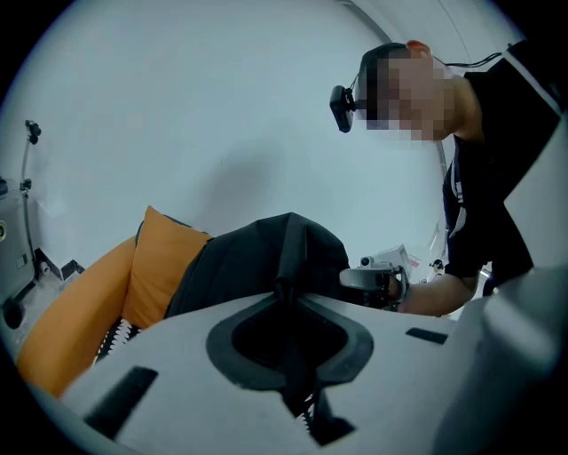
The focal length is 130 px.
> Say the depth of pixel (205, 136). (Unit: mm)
~399 mm
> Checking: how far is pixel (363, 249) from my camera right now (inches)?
~36.4 in
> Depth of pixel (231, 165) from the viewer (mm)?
~471 mm
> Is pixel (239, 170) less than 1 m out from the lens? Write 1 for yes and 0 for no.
1
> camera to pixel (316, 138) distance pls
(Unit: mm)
~558 mm
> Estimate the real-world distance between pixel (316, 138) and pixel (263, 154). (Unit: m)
~0.276 m
